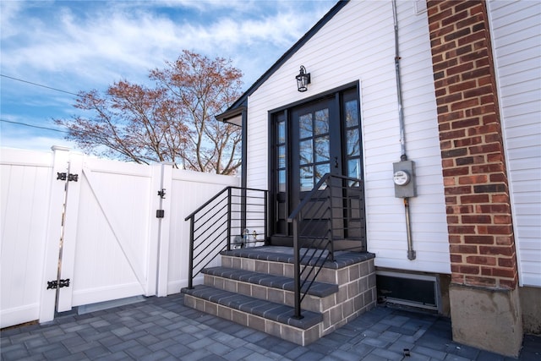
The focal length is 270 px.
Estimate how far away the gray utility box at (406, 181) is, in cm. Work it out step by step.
Opposite edges: (403, 160), (405, 198)
Actual span ~ 38.2 cm
Span in pixels = sqrt((405 - 403)**2 + (198 - 160)**2) = 38 px
Depth = focal length * actual span / span in pixels = 270 * 38.2 / 38 = 271.4 cm
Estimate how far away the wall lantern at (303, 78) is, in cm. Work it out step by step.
Opposite edges: (302, 65), (302, 92)
Actual span ~ 38.3 cm
Span in pixels = 92 - 65 = 27 px
Depth = focal length * actual span / span in pixels = 270 * 38.3 / 27 = 383.0 cm
